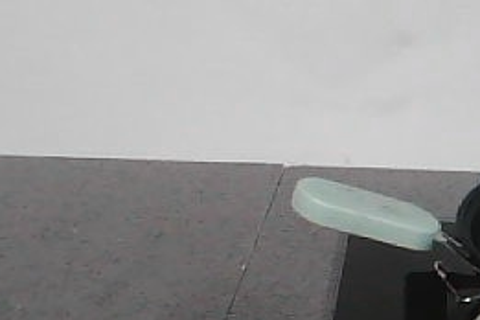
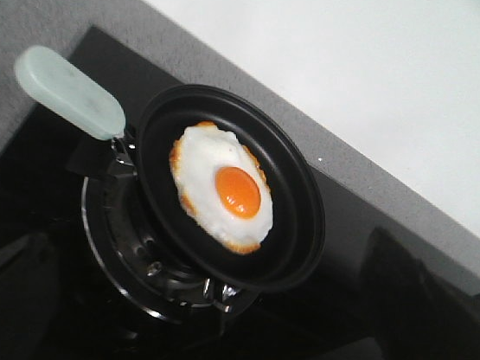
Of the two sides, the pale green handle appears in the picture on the left.
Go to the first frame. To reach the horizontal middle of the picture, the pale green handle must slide left.
